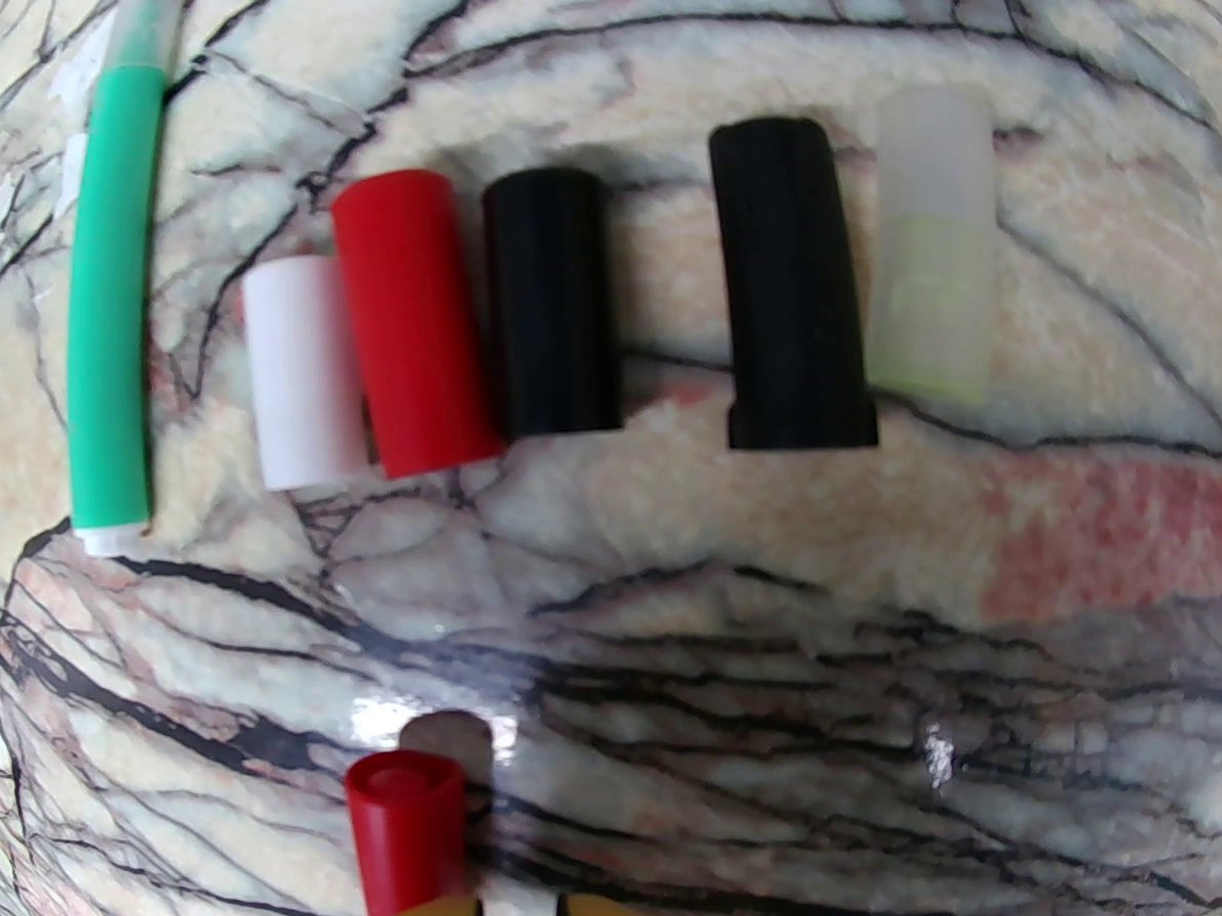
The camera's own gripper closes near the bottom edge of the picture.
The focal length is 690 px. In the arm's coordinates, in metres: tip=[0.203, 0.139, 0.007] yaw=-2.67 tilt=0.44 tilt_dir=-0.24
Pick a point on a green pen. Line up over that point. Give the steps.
Green pen: pixel (111, 307)
Going straight down, the gripper lands at: (559, 839)
Gap right in the picture ≈ -0.081 m
Gap up in the picture ≈ 0.085 m
Picture right, in the arm's axes = (cos(yaw), sin(yaw)) = (cos(-2.67), sin(-2.67)) = (-0.891, -0.454)
Picture up, in the arm's axes = (-sin(yaw), cos(yaw)) = (0.454, -0.891)
Move = gap right × picture right + gap up × picture up = -0.081 × (-0.891, -0.454) + 0.085 × (0.454, -0.891) = (0.111, -0.039) m
Target = tip + move = (0.203, 0.139) + (0.111, -0.039) = (0.314, 0.100) m
Length of the move = √(0.111² + (-0.039)²) = 0.118 m
Lined up before the move (within 0.02 m)? 0.118 ≥ 0.02, so no
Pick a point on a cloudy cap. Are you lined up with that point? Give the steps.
Cloudy cap: pixel (932, 246)
Going straight down, the gripper lands at: (559, 839)
Gap right in the picture ≈ 0.045 m
Gap up in the picture ≈ 0.085 m
Picture right, in the arm's axes = (cos(yaw), sin(yaw)) = (cos(-2.67), sin(-2.67)) = (-0.891, -0.454)
Picture up, in the arm's axes = (-sin(yaw), cos(yaw)) = (0.454, -0.891)
Move = gap right × picture right + gap up × picture up = 0.045 × (-0.891, -0.454) + 0.085 × (0.454, -0.891) = (-0.002, -0.096) m
Target = tip + move = (0.203, 0.139) + (-0.002, -0.096) = (0.201, 0.043) m
Length of the move = √((-0.002)² + (-0.096)²) = 0.096 m
Lined up (within 0.02 m)? 0.096 ≥ 0.02, so no
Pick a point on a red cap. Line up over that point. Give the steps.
Red cap: pixel (412, 322)
Going straight down, the gripper lands at: (559, 839)
Gap right in the picture ≈ -0.014 m
Gap up in the picture ≈ 0.074 m
Picture right, in the arm's axes = (cos(yaw), sin(yaw)) = (cos(-2.67), sin(-2.67)) = (-0.891, -0.454)
Picture up, in the arm's axes = (-sin(yaw), cos(yaw)) = (0.454, -0.891)
Move = gap right × picture right + gap up × picture up = -0.014 × (-0.891, -0.454) + 0.074 × (0.454, -0.891) = (0.046, -0.060) m
Target = tip + move = (0.203, 0.139) + (0.046, -0.060) = (0.249, 0.079) m
Length of the move = √(0.046² + (-0.060)²) = 0.076 m
Lined up before the move (within 0.02 m)? 0.076 ≥ 0.02, so no
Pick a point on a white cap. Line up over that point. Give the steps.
White cap: pixel (305, 374)
Going straight down, the gripper lands at: (559, 839)
Gap right in the picture ≈ -0.031 m
Gap up in the picture ≈ 0.069 m
Picture right, in the arm's axes = (cos(yaw), sin(yaw)) = (cos(-2.67), sin(-2.67)) = (-0.891, -0.454)
Picture up, in the arm's axes = (-sin(yaw), cos(yaw)) = (0.454, -0.891)
Move = gap right × picture right + gap up × picture up = -0.031 × (-0.891, -0.454) + 0.069 × (0.454, -0.891) = (0.059, -0.047) m
Target = tip + move = (0.203, 0.139) + (0.059, -0.047) = (0.262, 0.092) m
Length of the move = √(0.059² + (-0.047)²) = 0.075 m
Lined up before the move (within 0.02 m)? 0.075 ≥ 0.02, so no
